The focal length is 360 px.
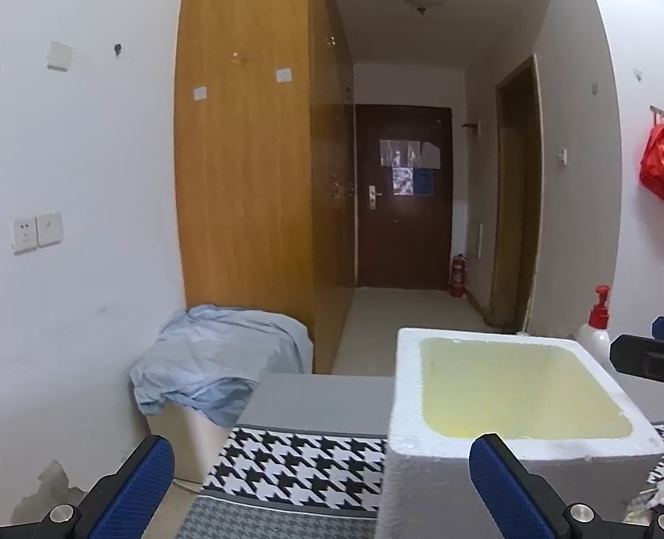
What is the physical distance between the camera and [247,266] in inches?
57.29

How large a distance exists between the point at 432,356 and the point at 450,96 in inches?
155.45

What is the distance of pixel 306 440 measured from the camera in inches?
15.51

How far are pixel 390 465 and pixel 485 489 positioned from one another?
0.264 ft

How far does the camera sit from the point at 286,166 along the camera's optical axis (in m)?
1.35

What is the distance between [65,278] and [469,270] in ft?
11.34

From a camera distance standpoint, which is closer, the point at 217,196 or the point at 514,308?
the point at 217,196

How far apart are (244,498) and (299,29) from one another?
5.031 feet

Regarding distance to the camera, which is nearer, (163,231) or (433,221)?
(163,231)

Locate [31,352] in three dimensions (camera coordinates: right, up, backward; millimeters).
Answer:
(-778, -174, -665)

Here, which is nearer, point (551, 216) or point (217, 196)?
point (217, 196)

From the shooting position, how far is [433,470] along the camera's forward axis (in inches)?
5.73

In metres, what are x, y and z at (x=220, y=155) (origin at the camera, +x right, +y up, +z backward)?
(-0.445, 0.482, -1.370)

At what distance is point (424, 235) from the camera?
149.92 inches

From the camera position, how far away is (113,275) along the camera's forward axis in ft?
3.38

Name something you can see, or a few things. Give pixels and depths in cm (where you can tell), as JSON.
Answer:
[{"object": "dark door", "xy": [403, 196], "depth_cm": 376.2}, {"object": "tall wooden wardrobe", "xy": [255, 173], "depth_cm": 137.1}, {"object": "bench", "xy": [313, 399], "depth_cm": 48.8}, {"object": "ceiling lamp", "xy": [423, 0]}, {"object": "blue sheet", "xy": [220, 358], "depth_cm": 112.5}]

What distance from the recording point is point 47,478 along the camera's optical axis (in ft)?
2.04

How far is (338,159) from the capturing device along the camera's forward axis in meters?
2.27
